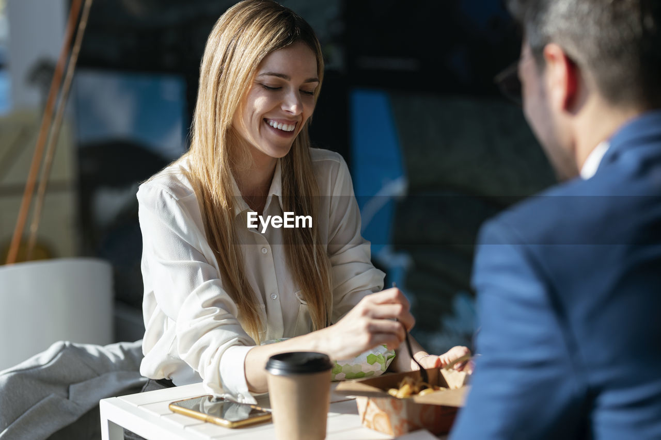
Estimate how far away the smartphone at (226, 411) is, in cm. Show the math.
Edges: (175, 401), (264, 422)
Physical span across the line of sight ≈ 12.3 cm
Span in the image = √((264 - 175)² + (422 - 401)²) = 91 px
Focal length ≈ 1430 px
Depth = focal length × physical span / span in the image = 1430 × 12.3 / 91 = 193.3 cm
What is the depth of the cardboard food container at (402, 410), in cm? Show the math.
Edges: (334, 391), (467, 389)
Physical span across the line of sight ≈ 16.9 cm
Span in the image = √((467 - 334)² + (391 - 389)²) = 133 px
Depth = focal length × physical span / span in the image = 1430 × 16.9 / 133 = 181.7 cm
